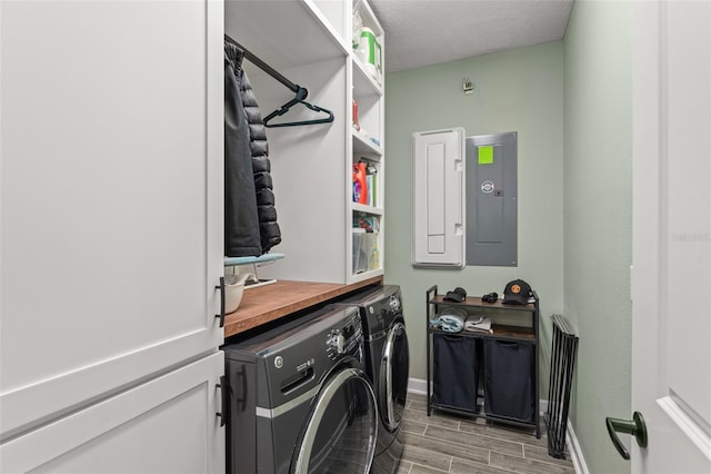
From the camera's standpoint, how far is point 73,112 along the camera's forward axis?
0.60m

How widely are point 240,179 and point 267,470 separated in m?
0.81

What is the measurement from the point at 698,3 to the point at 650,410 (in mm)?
671

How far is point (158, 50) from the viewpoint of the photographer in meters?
0.75

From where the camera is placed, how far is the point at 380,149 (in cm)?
225

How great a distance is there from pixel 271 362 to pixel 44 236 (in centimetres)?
57

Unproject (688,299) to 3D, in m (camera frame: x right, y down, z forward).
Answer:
(0.50, 0.09, 0.51)

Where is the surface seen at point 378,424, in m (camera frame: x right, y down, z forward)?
(0.10, 0.86, 1.55)

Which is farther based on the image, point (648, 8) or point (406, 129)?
point (406, 129)

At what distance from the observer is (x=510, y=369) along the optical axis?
2.30 m

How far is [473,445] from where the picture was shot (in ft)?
7.00

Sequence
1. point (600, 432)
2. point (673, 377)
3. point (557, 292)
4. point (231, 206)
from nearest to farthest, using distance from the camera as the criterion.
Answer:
point (673, 377), point (231, 206), point (600, 432), point (557, 292)

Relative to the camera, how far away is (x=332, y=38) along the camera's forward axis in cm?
161

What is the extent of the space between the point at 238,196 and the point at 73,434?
66cm

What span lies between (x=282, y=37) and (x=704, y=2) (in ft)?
4.99

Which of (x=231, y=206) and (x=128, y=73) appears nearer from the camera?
(x=128, y=73)

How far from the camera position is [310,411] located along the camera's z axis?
40.1 inches

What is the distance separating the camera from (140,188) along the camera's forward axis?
28.2 inches

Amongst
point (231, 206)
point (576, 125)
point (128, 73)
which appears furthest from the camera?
point (576, 125)

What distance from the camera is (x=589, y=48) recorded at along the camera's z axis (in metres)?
1.67

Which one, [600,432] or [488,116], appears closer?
[600,432]

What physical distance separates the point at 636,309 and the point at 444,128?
2344 millimetres

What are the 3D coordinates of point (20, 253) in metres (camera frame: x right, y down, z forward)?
(-0.52, 0.03, 0.53)
